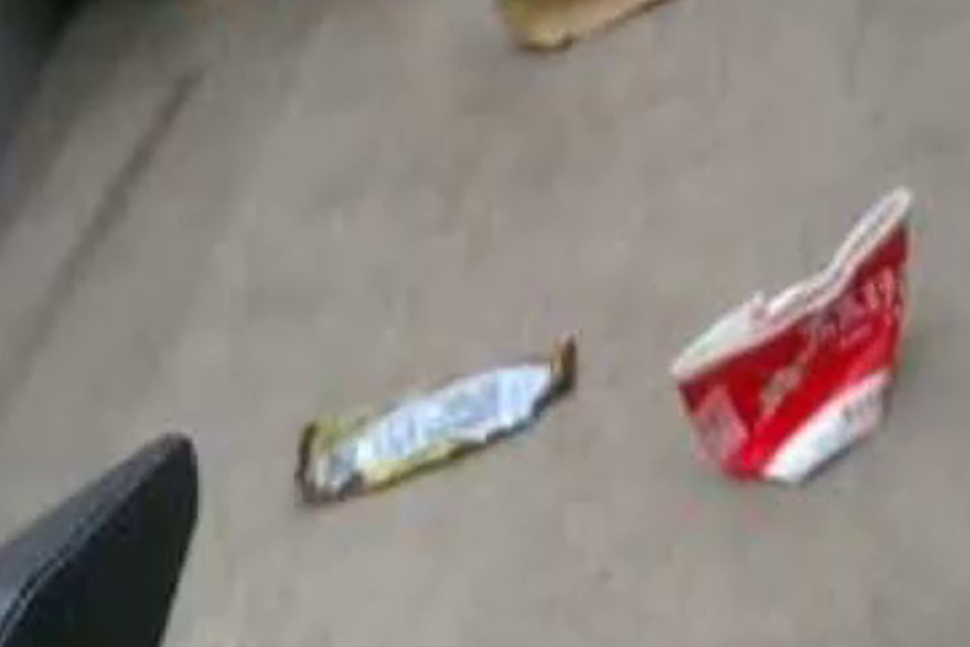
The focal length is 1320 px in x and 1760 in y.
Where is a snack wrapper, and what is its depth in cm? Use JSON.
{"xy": [789, 380], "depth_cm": 78.3}
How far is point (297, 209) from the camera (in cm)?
121.3
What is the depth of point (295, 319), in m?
1.092
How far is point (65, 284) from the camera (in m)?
1.262
